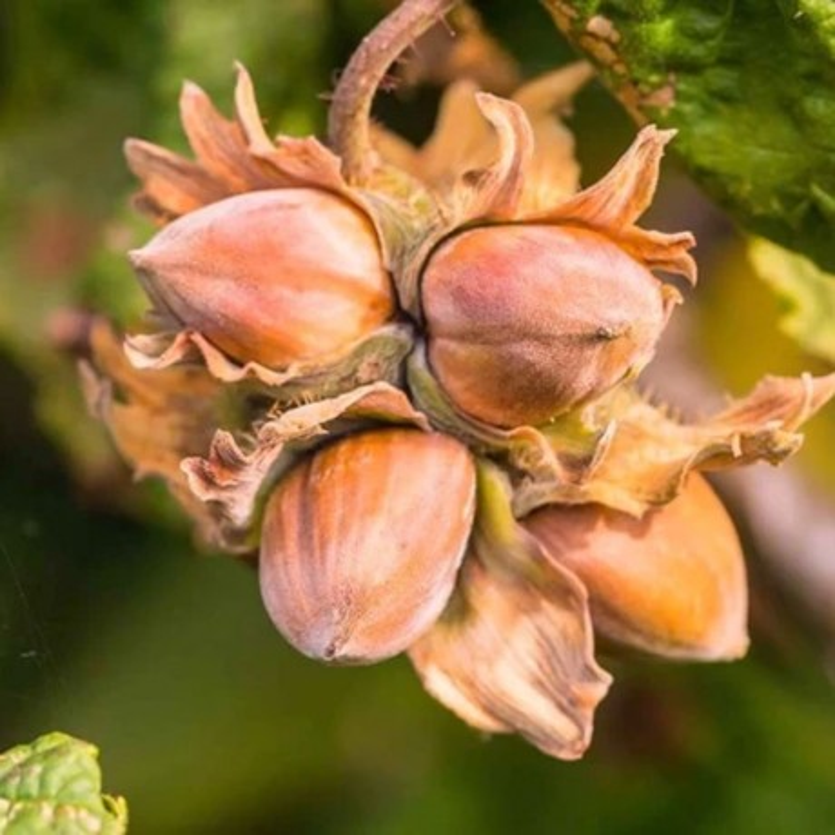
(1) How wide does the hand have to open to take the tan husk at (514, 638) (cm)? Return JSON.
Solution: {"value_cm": 1.4}
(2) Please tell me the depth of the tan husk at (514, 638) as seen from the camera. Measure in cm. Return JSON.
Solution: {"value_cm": 22.2}
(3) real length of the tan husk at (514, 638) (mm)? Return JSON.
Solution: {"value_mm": 22}
